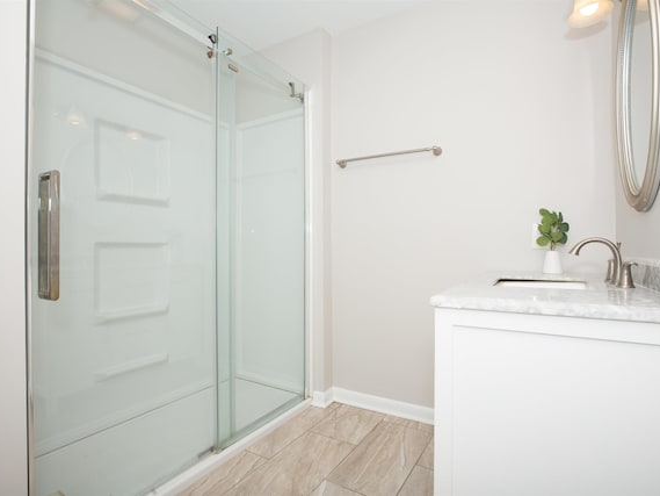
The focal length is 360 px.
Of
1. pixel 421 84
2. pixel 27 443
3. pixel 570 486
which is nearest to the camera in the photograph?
pixel 570 486

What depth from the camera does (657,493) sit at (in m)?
0.73

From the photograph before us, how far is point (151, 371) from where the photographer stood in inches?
57.2

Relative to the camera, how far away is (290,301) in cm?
207

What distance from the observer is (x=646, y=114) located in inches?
41.8

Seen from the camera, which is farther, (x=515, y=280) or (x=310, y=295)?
(x=310, y=295)

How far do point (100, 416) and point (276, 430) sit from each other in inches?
32.8

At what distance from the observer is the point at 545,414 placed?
817 millimetres

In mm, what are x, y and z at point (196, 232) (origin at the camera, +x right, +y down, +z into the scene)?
(-583, -66, 1584)

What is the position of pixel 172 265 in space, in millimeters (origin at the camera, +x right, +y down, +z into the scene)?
(-653, 72, 1502)

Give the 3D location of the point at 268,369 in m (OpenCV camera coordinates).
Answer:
(-0.33, 0.65, 1.92)

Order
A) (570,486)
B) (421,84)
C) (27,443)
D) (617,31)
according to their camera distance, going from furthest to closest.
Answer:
1. (421,84)
2. (617,31)
3. (27,443)
4. (570,486)

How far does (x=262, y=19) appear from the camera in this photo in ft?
6.80

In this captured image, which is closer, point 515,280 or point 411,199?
point 515,280

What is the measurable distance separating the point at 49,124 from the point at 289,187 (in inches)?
45.1

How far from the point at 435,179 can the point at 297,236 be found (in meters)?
0.84

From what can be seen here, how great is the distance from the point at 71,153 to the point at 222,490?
4.27ft

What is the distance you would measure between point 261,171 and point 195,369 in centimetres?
102

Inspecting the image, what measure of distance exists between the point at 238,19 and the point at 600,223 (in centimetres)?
215

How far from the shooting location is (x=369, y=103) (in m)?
2.07

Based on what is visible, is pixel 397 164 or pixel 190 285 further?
pixel 397 164

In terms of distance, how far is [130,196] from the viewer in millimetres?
1351

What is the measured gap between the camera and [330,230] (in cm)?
219
